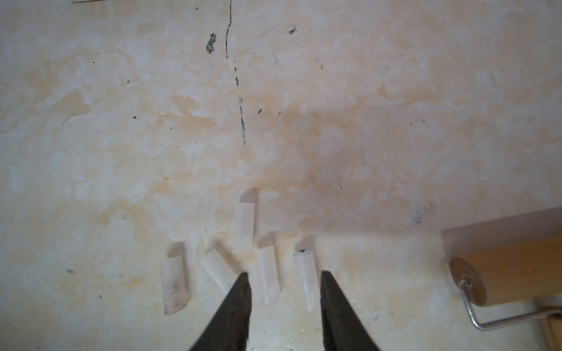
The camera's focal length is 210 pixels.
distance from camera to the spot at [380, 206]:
16.5cm
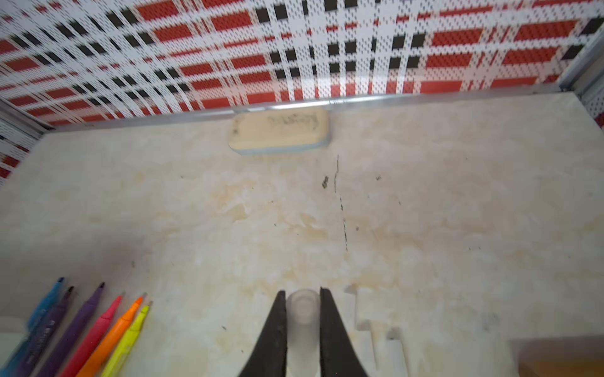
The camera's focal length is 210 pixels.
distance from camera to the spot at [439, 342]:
21.5cm
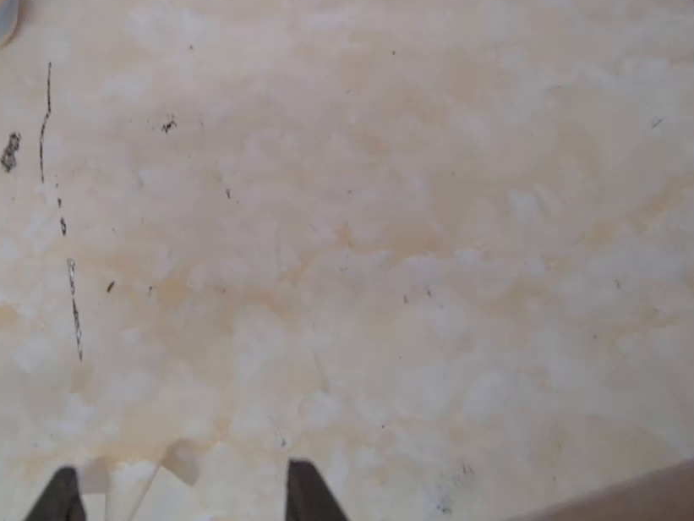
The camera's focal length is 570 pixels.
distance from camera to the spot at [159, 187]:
25.8cm
